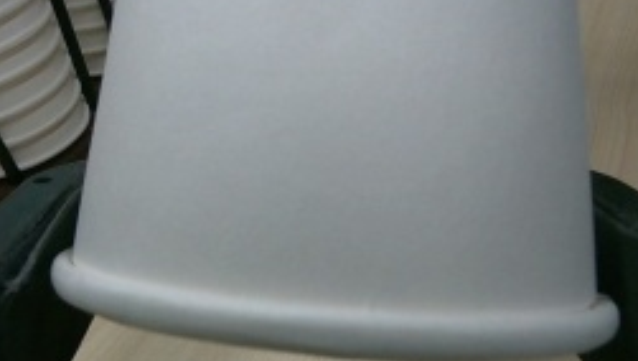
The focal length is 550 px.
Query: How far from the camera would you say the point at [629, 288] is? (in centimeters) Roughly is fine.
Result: 8 cm
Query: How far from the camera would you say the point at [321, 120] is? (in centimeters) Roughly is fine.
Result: 6 cm
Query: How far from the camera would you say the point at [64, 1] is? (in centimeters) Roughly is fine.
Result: 27 cm
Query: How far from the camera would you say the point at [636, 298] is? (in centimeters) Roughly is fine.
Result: 8 cm
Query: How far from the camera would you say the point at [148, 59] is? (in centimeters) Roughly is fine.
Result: 7 cm
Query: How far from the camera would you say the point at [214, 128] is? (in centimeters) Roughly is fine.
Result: 6 cm
